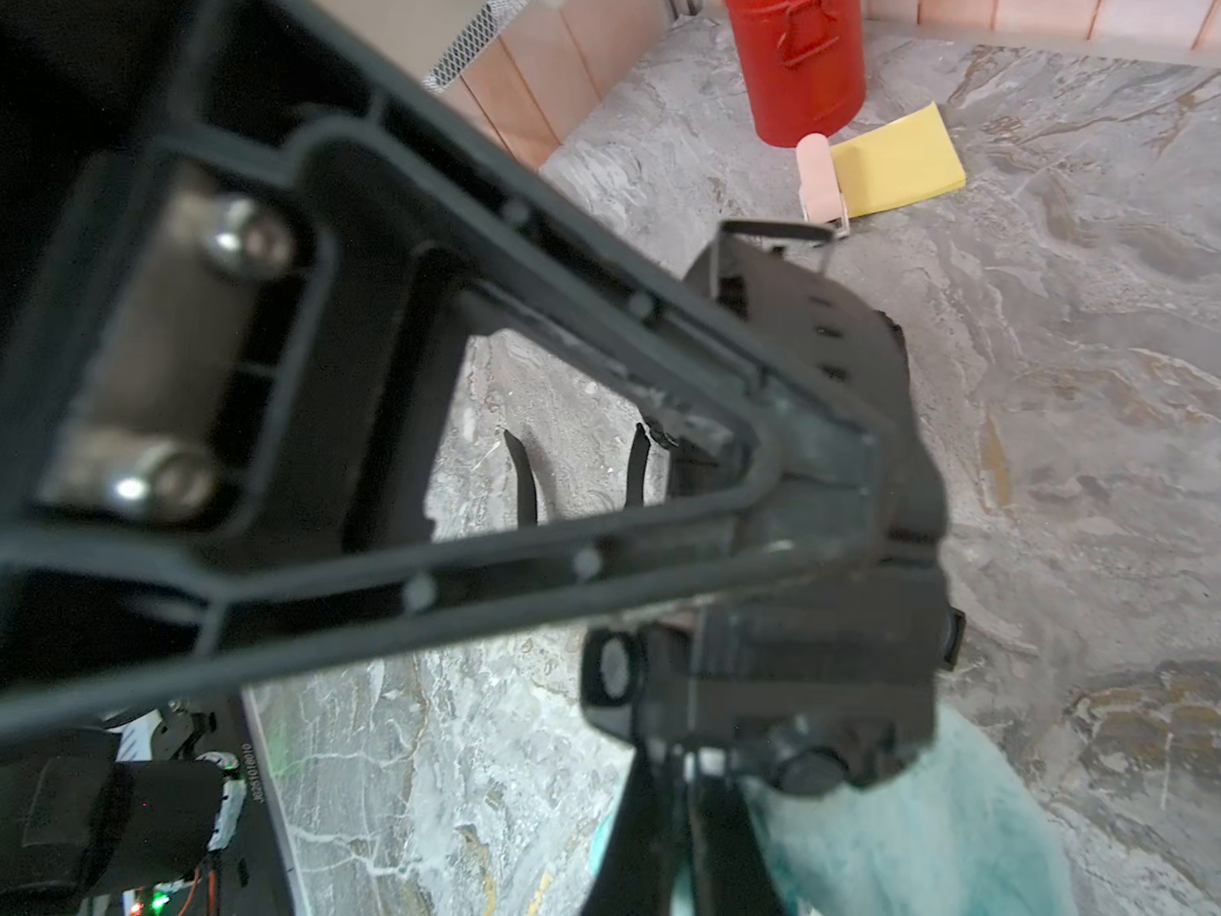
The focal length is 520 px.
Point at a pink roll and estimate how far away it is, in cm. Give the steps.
Location: (819, 179)
Edge pixels: (805, 136), (828, 223)
Apparent size = √((828 - 805)² + (223 - 136)²) = 90 px
Actual size ≈ 6.3 cm
Distance = focal length · actual size / apparent size = 520 · 6.3 / 90 = 36.4 cm
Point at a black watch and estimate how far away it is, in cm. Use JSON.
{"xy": [526, 486], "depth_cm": 37.3}
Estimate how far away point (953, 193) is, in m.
0.35
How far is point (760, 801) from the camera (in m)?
0.07
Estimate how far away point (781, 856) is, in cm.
7.1
